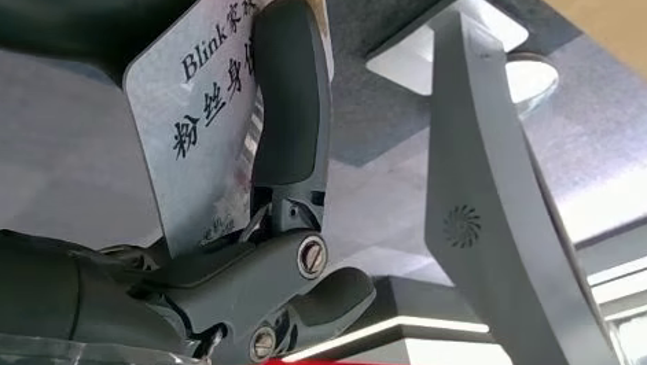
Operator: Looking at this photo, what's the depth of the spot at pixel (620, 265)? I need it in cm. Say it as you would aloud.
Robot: Three hundred twenty-eight centimetres.
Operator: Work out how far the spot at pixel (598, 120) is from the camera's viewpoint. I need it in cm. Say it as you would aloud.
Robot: Two hundred ten centimetres.
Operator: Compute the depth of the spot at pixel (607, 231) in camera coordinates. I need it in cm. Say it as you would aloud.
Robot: Three hundred twenty-four centimetres.
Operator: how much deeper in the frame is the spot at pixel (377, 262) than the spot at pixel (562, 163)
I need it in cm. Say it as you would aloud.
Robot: Sixty-four centimetres.
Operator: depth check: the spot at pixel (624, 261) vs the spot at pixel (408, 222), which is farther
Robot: The spot at pixel (624, 261).
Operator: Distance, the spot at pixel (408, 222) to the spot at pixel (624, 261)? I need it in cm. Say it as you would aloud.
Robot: One hundred thirty-nine centimetres.
